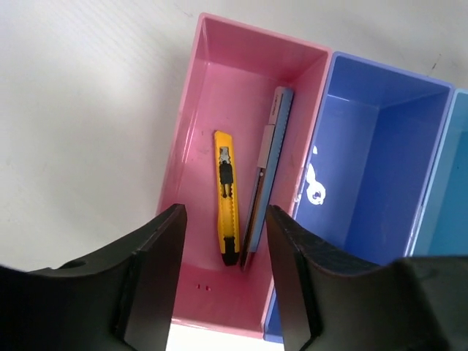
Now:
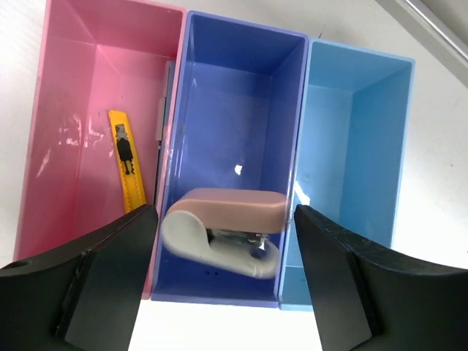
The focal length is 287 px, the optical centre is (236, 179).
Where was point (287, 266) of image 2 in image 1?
hidden
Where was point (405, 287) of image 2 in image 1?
on the gripper
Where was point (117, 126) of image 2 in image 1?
[221, 148]
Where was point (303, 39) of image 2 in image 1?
[448, 88]
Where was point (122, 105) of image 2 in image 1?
[227, 126]
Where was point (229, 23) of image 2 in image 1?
[373, 66]
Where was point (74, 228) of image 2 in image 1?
hidden
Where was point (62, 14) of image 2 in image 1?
[201, 43]
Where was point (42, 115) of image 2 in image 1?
[176, 148]
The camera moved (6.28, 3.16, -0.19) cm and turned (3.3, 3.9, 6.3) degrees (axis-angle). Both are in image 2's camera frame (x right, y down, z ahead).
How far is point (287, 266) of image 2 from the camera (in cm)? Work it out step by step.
In image 1: hidden, so can't triangulate
Depth ≈ 24.3 cm
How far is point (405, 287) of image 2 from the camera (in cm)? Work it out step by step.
In image 1: it moves with the camera, so can't triangulate
Depth ≈ 5.4 cm
